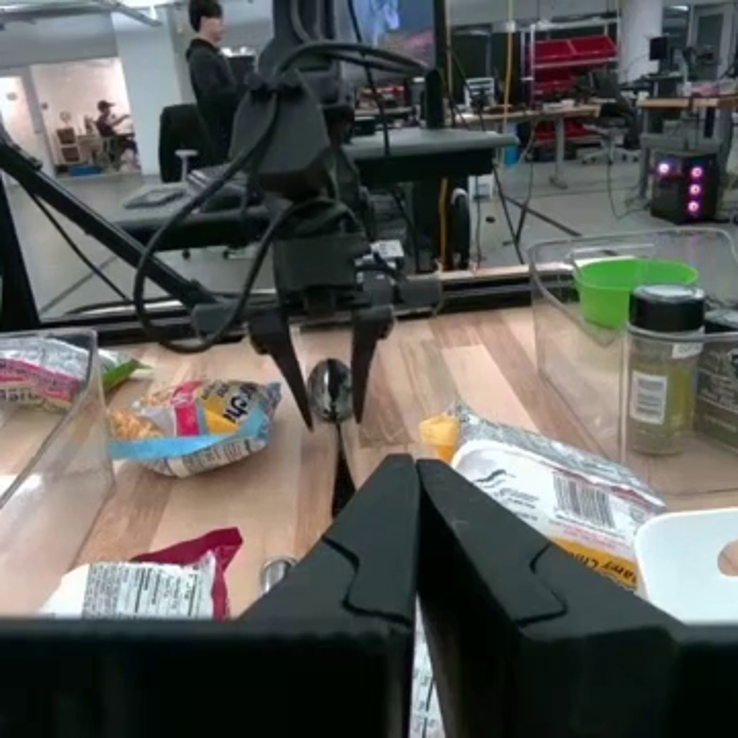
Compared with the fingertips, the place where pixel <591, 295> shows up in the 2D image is higher.
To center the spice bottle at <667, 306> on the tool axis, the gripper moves 17.8 centimeters right and 4.9 centimeters down.
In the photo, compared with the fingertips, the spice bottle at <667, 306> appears higher.
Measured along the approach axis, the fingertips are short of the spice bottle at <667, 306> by 30.1 centimeters.
